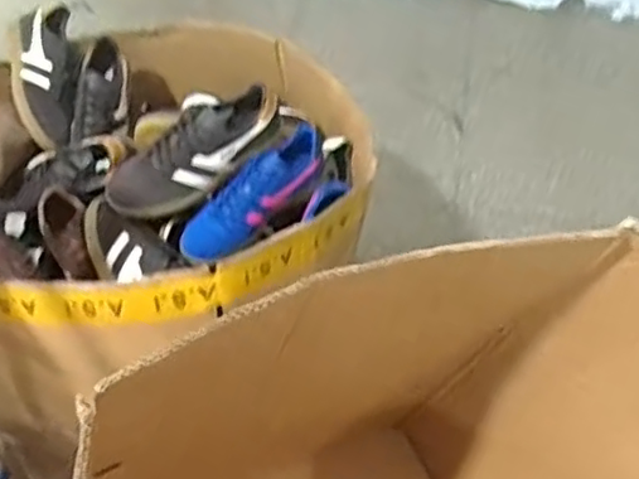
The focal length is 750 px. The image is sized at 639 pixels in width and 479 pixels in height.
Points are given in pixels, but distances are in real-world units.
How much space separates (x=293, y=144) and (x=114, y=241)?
323mm

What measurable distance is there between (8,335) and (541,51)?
2.151 m

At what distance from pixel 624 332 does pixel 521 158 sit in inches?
57.00

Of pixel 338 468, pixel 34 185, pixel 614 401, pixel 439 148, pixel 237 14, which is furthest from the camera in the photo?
pixel 237 14

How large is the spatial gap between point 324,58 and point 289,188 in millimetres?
1404

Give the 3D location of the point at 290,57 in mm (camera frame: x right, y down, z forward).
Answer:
(-54, -342, 1407)

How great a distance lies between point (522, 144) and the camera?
88.38 inches

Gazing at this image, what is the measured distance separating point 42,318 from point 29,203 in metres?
0.300

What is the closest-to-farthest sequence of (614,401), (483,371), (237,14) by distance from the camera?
(614,401) < (483,371) < (237,14)

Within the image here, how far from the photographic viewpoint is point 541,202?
6.810 feet

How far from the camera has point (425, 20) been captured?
285.3 centimetres

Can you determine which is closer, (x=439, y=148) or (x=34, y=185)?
(x=34, y=185)

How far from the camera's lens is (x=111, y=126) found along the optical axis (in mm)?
1339

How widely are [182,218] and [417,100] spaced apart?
137.3 cm

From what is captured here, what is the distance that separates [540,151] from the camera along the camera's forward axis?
7.287ft

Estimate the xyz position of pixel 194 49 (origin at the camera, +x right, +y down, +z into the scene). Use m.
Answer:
(-0.246, -0.375, 1.474)

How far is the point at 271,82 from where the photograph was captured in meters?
1.491

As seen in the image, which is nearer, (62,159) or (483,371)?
(483,371)

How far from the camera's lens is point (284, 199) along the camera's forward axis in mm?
1184

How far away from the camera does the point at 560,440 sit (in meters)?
0.963

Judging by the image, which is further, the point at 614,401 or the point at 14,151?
the point at 14,151

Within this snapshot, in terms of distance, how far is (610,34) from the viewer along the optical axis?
267.3cm

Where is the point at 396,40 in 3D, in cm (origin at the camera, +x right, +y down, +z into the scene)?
(27.6, -71.4, 270.6)
